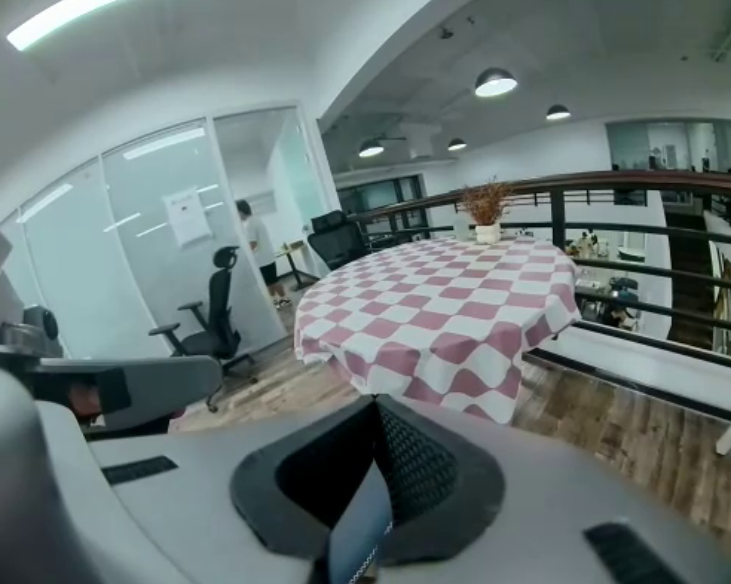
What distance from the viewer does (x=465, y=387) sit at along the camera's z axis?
1.401 feet

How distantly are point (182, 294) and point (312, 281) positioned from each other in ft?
8.434

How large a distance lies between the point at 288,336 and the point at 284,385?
813 millimetres

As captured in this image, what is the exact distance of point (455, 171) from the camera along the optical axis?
629.8 centimetres

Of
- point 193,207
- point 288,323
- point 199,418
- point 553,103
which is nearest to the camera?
point 199,418

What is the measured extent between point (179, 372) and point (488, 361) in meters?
0.457

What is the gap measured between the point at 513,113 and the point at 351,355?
22.343ft

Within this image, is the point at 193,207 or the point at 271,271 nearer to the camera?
the point at 193,207

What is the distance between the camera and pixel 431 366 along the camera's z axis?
41.6cm

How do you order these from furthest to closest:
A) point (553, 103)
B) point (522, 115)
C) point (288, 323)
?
point (522, 115)
point (553, 103)
point (288, 323)

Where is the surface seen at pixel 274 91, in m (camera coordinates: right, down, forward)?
(-0.999, -2.111, 1.814)

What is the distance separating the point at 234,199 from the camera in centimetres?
188.0

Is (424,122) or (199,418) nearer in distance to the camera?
(199,418)

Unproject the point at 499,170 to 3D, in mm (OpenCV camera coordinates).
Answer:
(3797, -3460, 5277)

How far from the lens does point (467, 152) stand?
5777 millimetres

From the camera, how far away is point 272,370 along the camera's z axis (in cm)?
180.6

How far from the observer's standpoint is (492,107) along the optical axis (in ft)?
13.782

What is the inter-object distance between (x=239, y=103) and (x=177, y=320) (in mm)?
2187

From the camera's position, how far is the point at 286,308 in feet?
10.486

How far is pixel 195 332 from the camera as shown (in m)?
1.847

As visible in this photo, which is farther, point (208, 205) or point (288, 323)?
point (288, 323)

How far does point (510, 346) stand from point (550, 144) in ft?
21.891

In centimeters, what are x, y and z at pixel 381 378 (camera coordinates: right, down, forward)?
(3.1, 17.6, 44.3)
